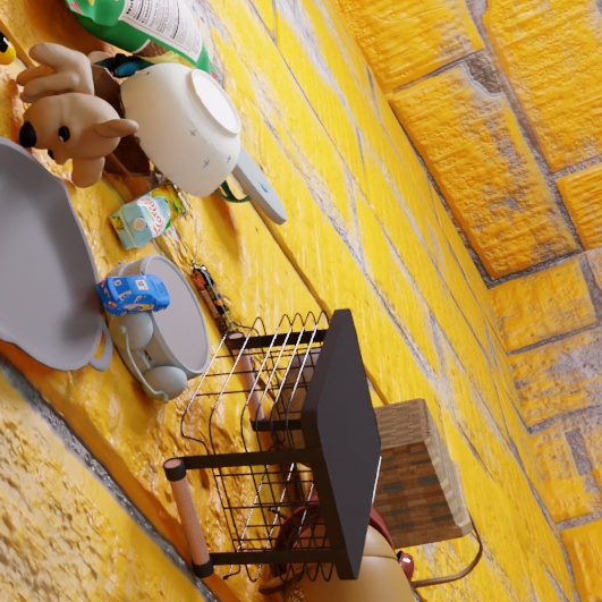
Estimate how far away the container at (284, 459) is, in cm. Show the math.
Edge pixels: (339, 308), (339, 578)
Physical span ≈ 24.2 cm
Span in the image = 578 - 308 = 270 px
Focal length ≈ 1040 px
Depth = focal length * physical span / span in the image = 1040 * 24.2 / 270 = 93.2 cm
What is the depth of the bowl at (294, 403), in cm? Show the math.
Edge pixels: (311, 347), (293, 447)
Physical span ≈ 11.3 cm
Span in the image = sqrt((311 - 293)^2 + (447 - 347)^2) = 102 px
Depth = focal length * physical span / span in the image = 1040 * 11.3 / 102 = 115.2 cm
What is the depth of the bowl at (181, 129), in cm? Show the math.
Edge pixels: (148, 66), (213, 192)
Physical span ≈ 15.0 cm
Span in the image = sqrt((213 - 148)^2 + (192 - 66)^2) = 142 px
Depth = focal length * physical span / span in the image = 1040 * 15.0 / 142 = 109.9 cm
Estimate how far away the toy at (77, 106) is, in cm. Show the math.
Edge pixels: (30, 50), (136, 132)
Physical span ≈ 11.8 cm
Span in the image = sqrt((136 - 30)^2 + (132 - 50)^2) = 134 px
Depth = focal length * physical span / span in the image = 1040 * 11.8 / 134 = 91.6 cm
